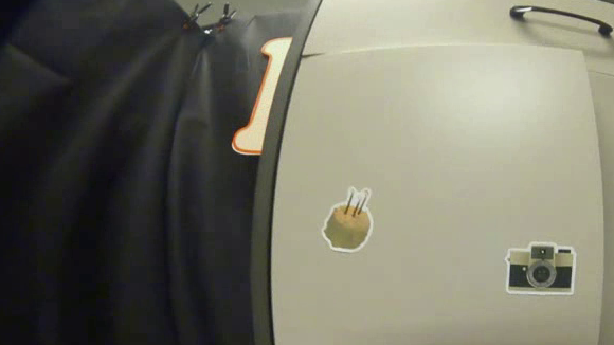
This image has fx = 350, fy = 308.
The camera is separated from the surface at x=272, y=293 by 24 centimetres.
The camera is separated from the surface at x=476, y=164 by 19 centimetres.
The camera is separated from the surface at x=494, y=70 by 21 centimetres.
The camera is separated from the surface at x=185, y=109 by 77 centimetres.
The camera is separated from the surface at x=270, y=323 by 23 centimetres.
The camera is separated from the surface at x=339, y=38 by 32 centimetres.
